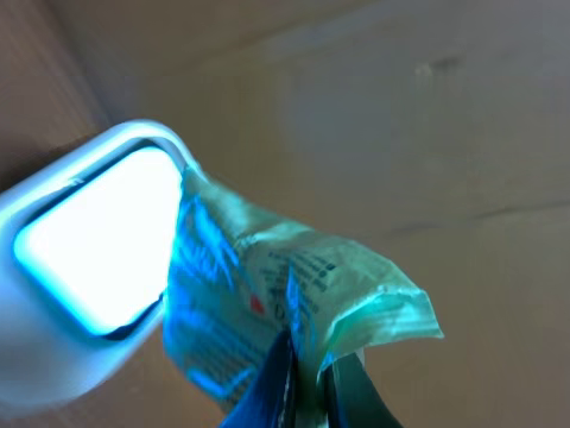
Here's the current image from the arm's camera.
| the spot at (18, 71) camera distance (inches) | 9.2 |
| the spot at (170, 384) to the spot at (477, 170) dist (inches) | 10.4 |
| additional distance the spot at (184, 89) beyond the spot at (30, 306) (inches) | 4.4 |
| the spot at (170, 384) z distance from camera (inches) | 11.4 |
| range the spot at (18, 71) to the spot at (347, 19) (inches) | 7.7 |
